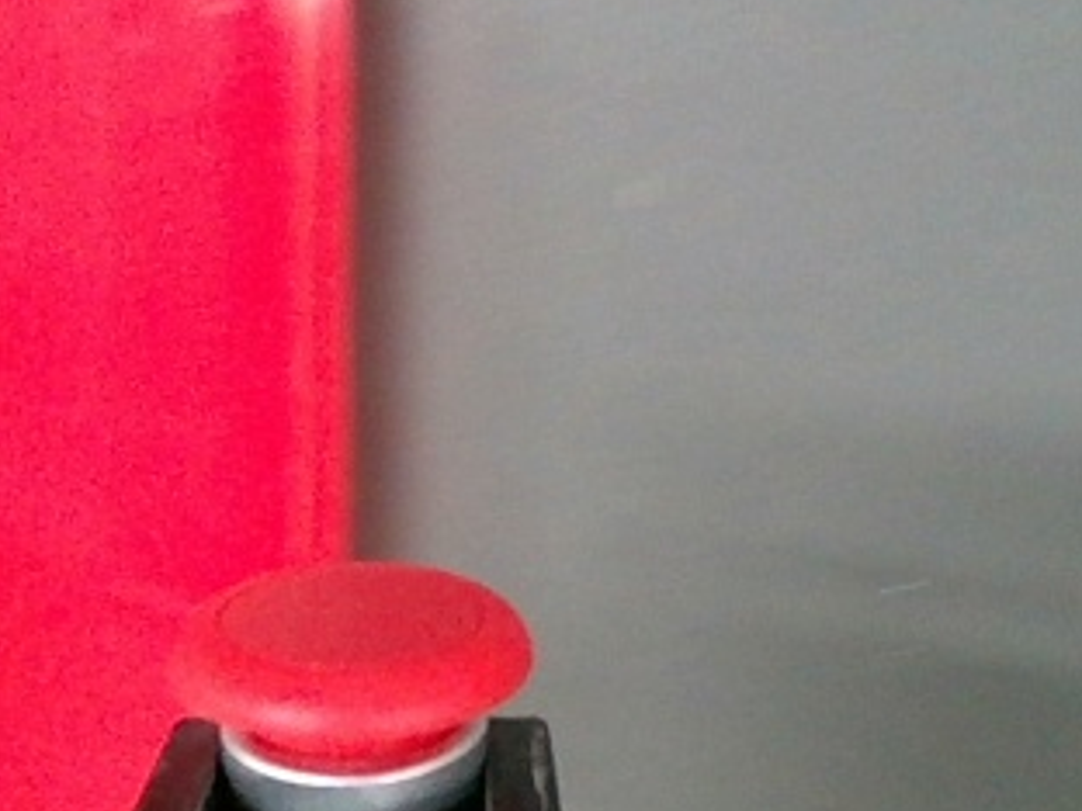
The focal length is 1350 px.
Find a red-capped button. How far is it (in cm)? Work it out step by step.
Position in the image: (348, 670)
Opposite edges: (178, 668), (528, 668)
Apparent span = 528 - 178 = 350 px
True span ≈ 3.7 cm
Depth = focal length · true span / apparent span = 1350 · 3.7 / 350 = 14.3 cm
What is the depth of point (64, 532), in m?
0.39
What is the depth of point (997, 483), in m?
0.32
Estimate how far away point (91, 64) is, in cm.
35.5
